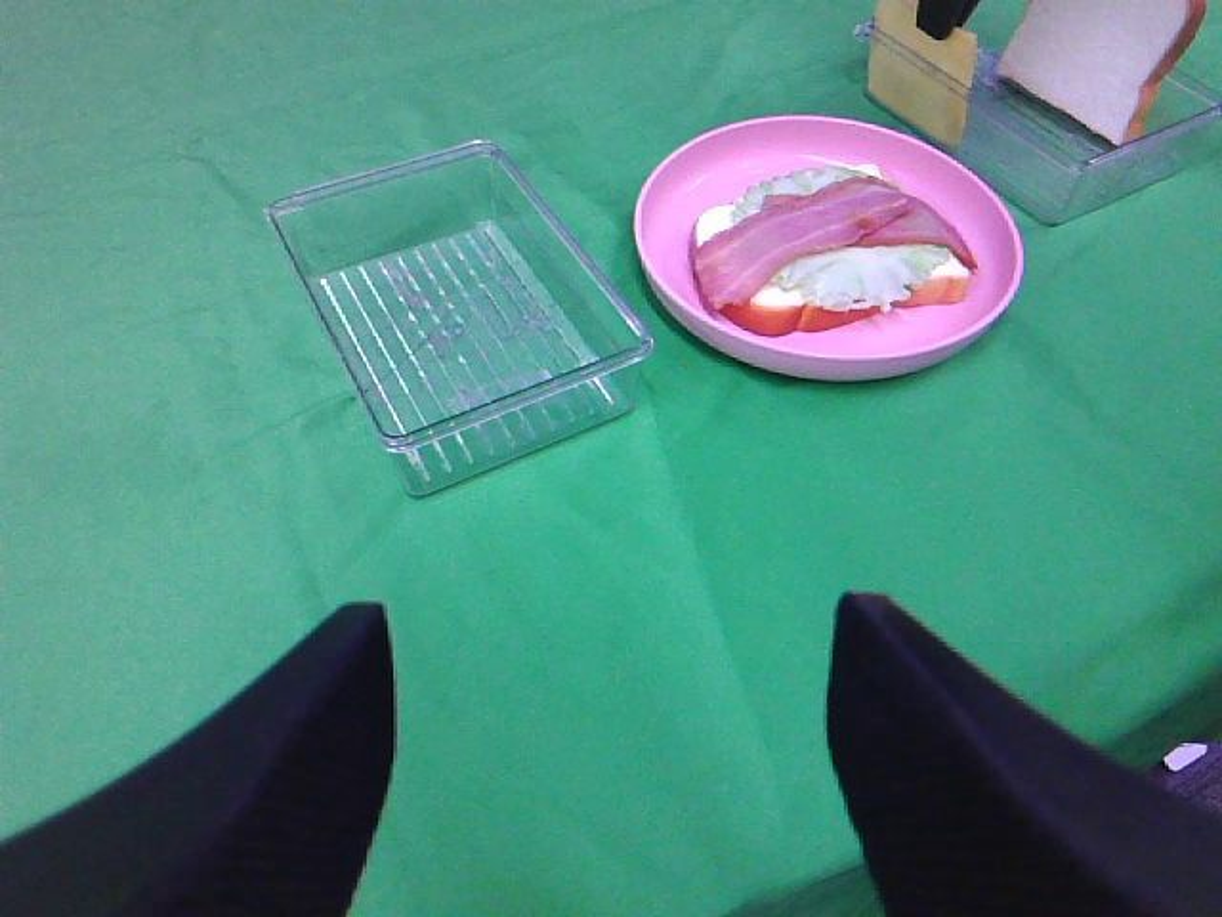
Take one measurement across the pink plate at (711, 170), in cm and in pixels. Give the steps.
Actual size ≈ 20.8 cm
Opposite edges: (638, 248), (1022, 248)
Size in the image = 1022 - 638 = 384 px
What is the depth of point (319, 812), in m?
0.093
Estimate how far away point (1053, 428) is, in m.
0.471
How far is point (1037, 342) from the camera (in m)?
0.509
